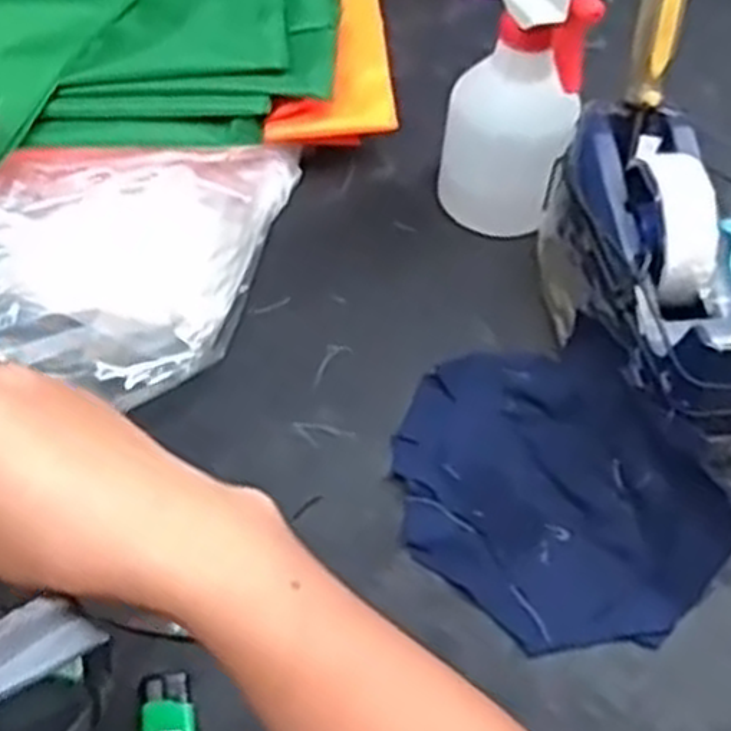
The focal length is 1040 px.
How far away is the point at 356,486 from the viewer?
0.58 meters

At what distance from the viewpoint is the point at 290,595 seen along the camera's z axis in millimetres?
312

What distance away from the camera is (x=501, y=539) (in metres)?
0.56

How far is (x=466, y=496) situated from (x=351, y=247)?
0.19 meters

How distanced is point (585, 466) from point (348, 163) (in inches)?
10.75

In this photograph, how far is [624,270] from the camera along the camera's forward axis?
1.839 ft

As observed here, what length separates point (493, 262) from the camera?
0.68 meters

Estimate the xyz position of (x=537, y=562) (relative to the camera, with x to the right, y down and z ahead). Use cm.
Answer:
(8.3, 9.6, 55.3)

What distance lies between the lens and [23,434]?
30.9 cm

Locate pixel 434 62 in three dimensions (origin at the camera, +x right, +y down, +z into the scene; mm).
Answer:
(51, -232, 785)

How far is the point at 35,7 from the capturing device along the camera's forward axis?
2.281 ft

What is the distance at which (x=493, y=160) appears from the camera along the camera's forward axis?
0.65 metres

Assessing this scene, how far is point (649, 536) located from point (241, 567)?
0.29 metres

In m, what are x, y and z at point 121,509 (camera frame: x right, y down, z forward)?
(-0.072, 0.041, 0.304)

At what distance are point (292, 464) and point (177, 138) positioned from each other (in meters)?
0.24

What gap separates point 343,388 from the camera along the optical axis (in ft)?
2.03
